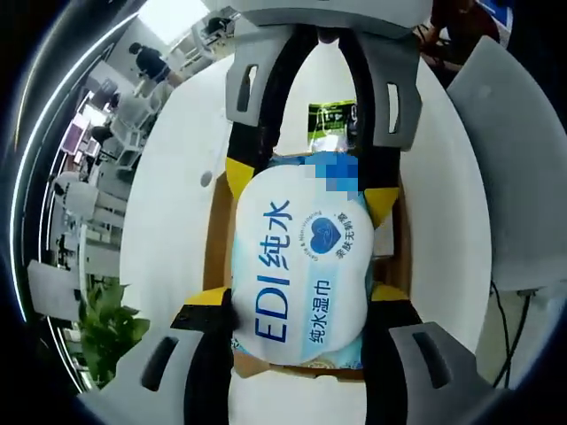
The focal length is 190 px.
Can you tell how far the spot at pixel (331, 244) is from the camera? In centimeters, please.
Around 8.4 cm.
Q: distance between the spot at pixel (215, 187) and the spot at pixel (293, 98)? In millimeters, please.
My estimate is 273 mm.
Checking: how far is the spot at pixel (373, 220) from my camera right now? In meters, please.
It's 0.104 m away.
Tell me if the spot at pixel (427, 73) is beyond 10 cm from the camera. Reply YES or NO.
YES
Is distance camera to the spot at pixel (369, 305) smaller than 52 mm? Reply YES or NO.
NO
